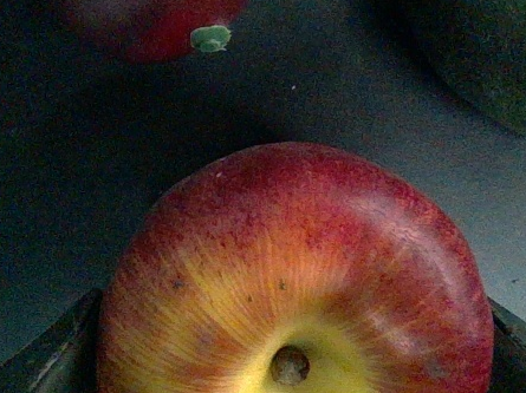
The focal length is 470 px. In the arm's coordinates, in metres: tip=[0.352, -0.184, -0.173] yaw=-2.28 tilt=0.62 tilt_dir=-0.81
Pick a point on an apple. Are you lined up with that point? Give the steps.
Apple: pixel (298, 327)
Spot straight below the gripper: (284, 308)
Offset right in the picture ≈ -0.001 m
Offset up in the picture ≈ -0.001 m
Picture right, in the arm's axes = (cos(yaw), sin(yaw)) = (cos(-2.28), sin(-2.28)) = (-0.651, -0.759)
Picture up, in the arm's axes = (-sin(yaw), cos(yaw)) = (0.759, -0.651)
Move = offset right × picture right + offset up × picture up = -0.001 × (-0.651, -0.759) + (-0.001) × (0.759, -0.651) = (0.000, 0.001) m
Target = tip + move = (0.352, -0.184) + (0.000, 0.001) = (0.352, -0.183) m
Distance to move = √(0.000² + 0.001²) = 0.001 m
Lined up (within 0.02 m)? 0.001 < 0.02, so yes
